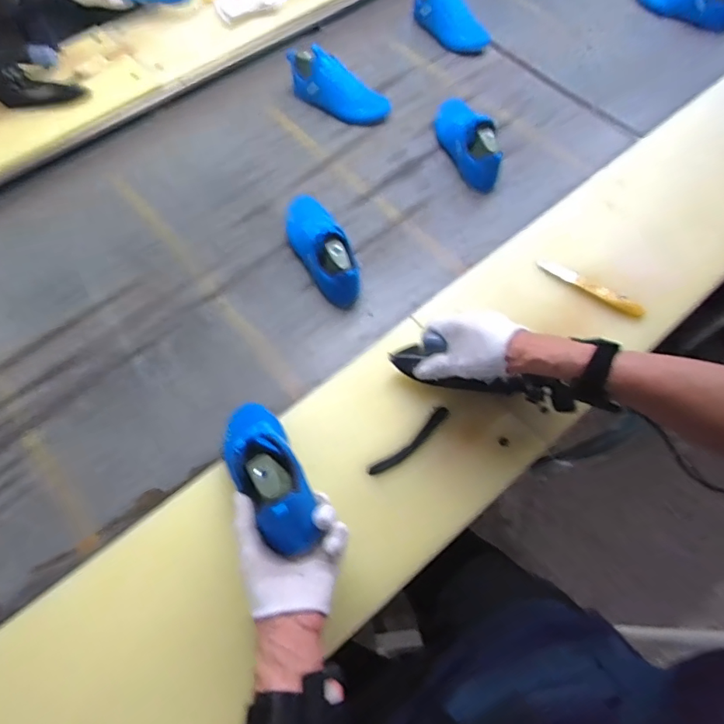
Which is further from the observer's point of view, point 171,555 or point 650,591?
point 650,591

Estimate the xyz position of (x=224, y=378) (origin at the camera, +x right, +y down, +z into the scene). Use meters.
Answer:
(-0.216, 0.026, 0.737)

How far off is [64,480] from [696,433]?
0.786 metres

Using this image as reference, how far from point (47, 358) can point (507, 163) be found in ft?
3.127

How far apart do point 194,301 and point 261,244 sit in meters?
0.161

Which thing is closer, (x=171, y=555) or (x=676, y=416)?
(x=676, y=416)

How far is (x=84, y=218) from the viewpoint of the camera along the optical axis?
2.937ft

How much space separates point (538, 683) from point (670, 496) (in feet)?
3.660

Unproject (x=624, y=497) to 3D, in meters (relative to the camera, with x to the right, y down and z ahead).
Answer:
(0.757, 0.390, 1.357)

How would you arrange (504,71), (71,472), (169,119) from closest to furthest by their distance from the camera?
(71,472)
(169,119)
(504,71)

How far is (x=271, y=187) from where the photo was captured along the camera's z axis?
3.175ft

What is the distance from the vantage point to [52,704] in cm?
54.1

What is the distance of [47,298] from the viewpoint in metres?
0.823

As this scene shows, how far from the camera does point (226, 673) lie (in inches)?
23.84

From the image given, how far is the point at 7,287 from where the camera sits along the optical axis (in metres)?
0.828

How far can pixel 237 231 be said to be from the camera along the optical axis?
3.102 ft

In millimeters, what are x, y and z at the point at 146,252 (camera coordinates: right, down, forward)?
(-394, -200, 863)

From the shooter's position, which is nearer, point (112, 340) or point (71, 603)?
point (71, 603)

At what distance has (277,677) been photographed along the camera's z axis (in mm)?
413

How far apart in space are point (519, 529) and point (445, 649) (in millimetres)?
825

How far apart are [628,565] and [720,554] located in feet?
0.891

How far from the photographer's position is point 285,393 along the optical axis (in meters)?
0.725

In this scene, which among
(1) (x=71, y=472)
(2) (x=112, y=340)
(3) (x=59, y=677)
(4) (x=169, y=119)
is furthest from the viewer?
(4) (x=169, y=119)
